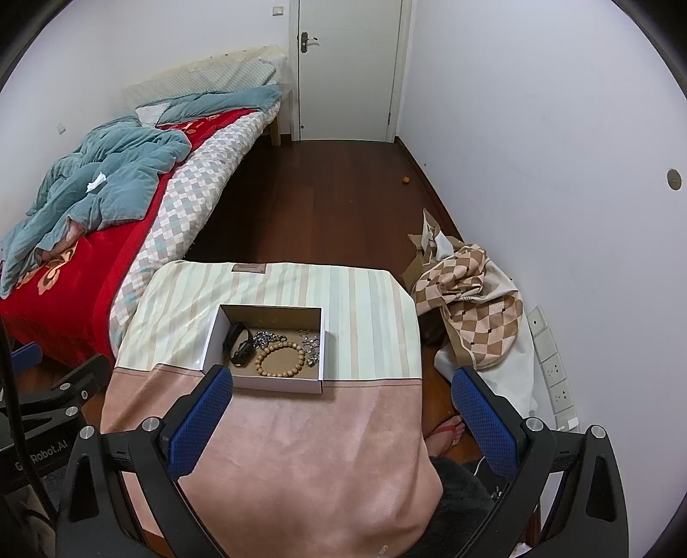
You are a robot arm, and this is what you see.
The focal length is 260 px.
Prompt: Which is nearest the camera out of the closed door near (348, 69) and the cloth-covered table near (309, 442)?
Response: The cloth-covered table.

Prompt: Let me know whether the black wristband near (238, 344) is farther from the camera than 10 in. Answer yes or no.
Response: Yes.

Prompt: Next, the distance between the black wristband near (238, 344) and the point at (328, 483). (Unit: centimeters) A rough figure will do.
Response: About 27 cm.

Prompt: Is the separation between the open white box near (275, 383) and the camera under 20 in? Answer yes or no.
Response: Yes.

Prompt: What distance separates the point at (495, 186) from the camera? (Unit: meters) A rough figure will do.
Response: About 0.89 m.

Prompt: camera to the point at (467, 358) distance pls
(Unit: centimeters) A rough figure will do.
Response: About 67 cm.

